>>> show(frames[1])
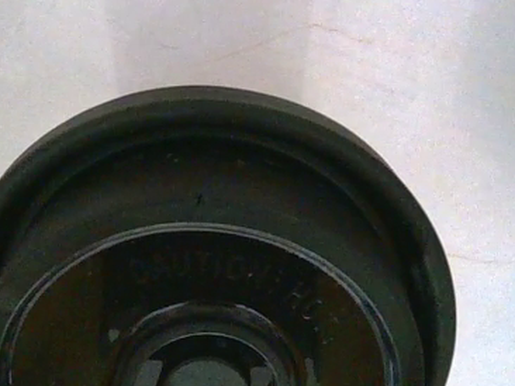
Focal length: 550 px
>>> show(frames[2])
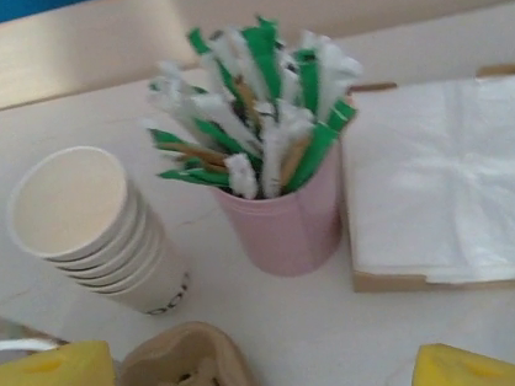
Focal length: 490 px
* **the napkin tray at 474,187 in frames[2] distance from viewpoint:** 43.9 cm
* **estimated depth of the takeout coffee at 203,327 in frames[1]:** 7.5 cm
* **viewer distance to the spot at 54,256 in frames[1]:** 7.0 cm
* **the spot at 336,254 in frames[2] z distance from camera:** 47.9 cm
